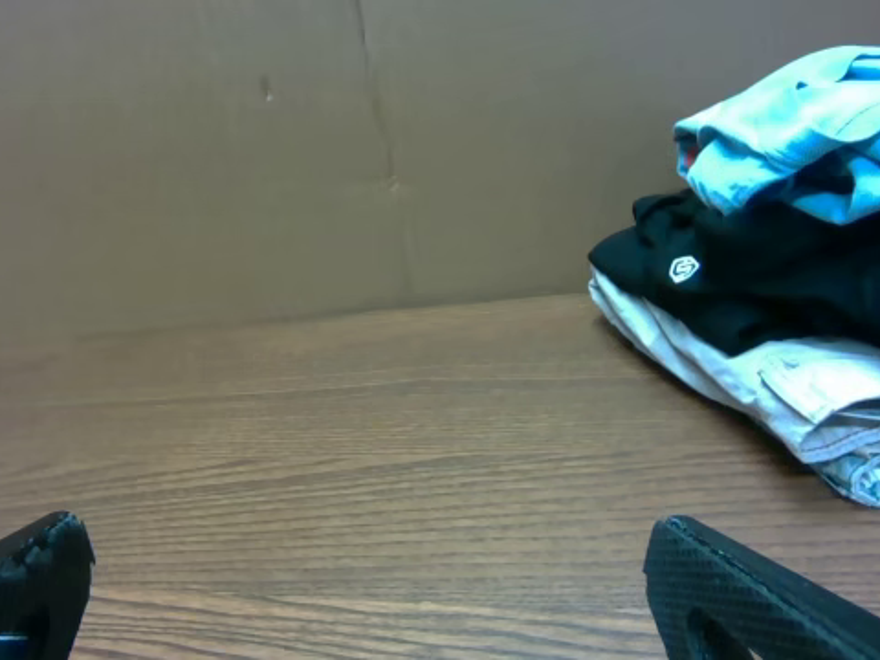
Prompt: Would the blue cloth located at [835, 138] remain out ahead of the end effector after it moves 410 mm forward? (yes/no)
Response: no

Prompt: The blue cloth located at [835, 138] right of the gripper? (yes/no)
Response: yes

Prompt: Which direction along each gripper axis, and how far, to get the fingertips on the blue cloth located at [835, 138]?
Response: 224 mm right; 36 mm up; 225 mm forward

